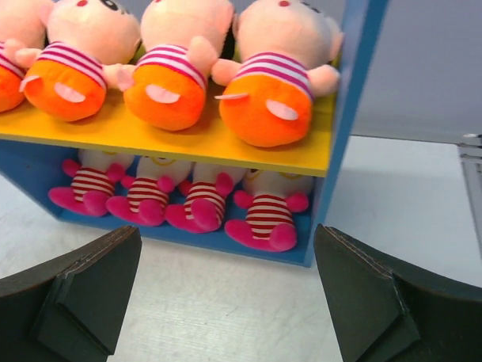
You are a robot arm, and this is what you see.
Operator: After going 500 mm forward, am I still short of the doll at (184, 33)? Reply YES or NO.
Robot: NO
Operator: what's the forward distance to the yellow shelf board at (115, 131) from the fingertips along the approach axis
Report lengths in mm.
Robot: 204
Operator: Euclidean distance, fingertips → the peach-headed toy at (2, 20)? Report lengths in mm.
Robot: 413
Operator: how far sideways is the doll at (184, 33) from the tool tip
Report lengths in mm. Positive means left.
Robot: +41
Operator: In image terms, is the yellow shelf board left of the end effector? Reply YES or NO.
Robot: YES
